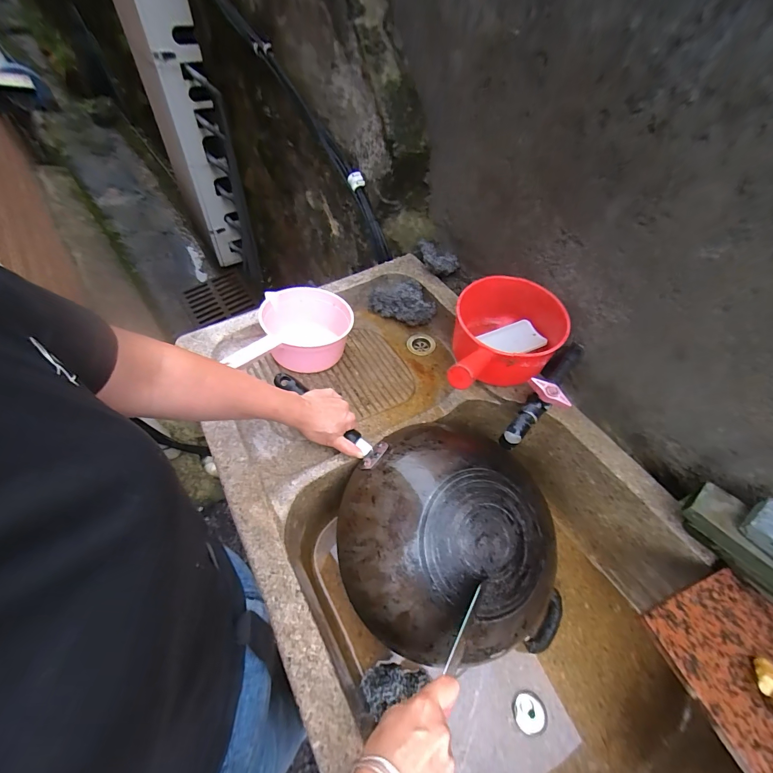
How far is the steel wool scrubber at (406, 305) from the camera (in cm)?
78.7
